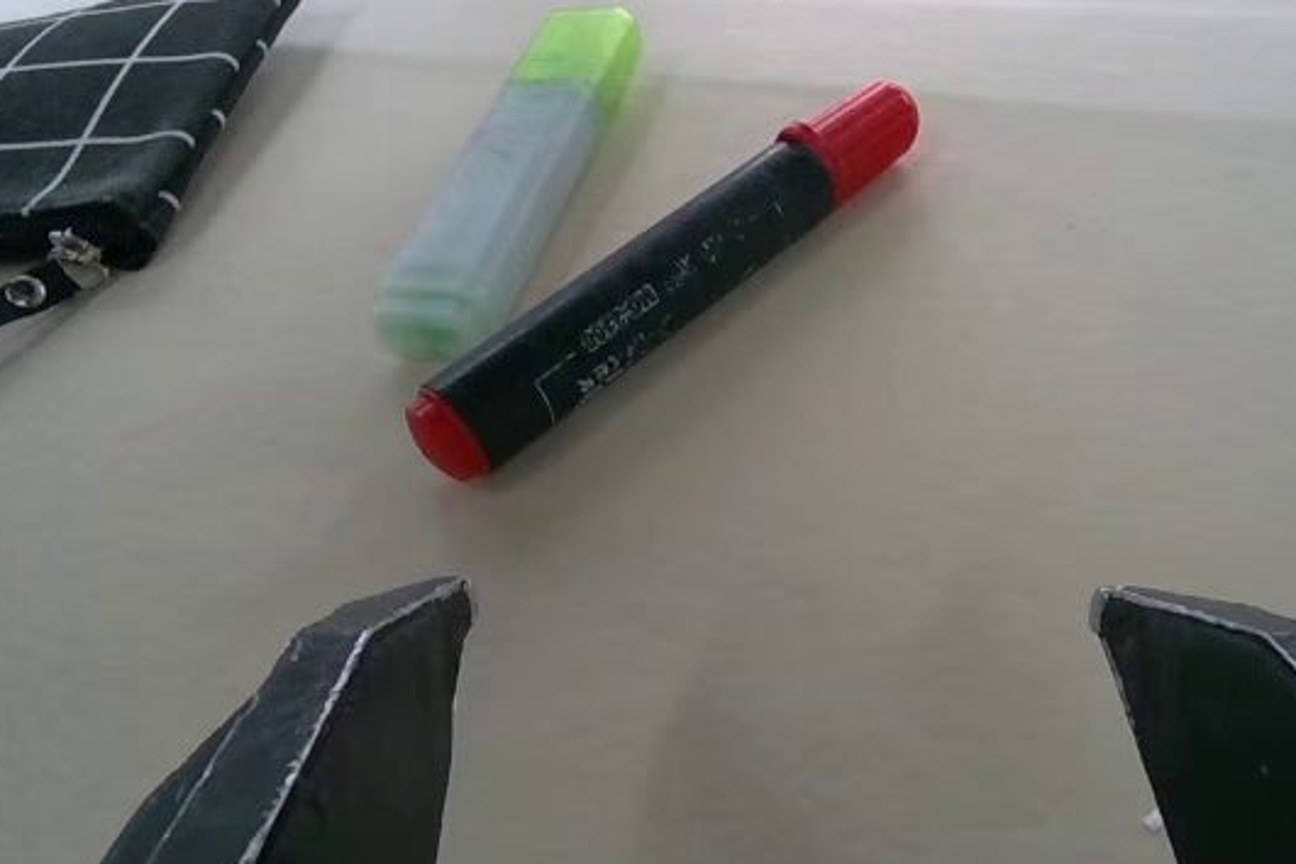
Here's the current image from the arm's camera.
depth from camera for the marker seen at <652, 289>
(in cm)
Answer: Maybe 17.2 centimetres.
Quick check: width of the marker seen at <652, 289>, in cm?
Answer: 1.8 centimetres wide.
